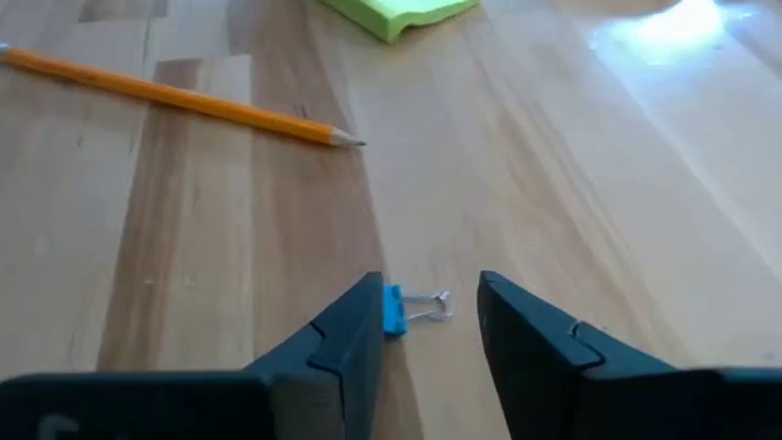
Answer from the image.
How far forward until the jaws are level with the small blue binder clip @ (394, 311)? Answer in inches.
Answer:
0.4 inches
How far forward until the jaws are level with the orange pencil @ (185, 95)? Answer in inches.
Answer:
3.2 inches
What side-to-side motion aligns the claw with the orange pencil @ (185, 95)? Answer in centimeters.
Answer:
10.3 centimeters left
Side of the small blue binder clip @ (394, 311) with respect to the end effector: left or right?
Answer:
left
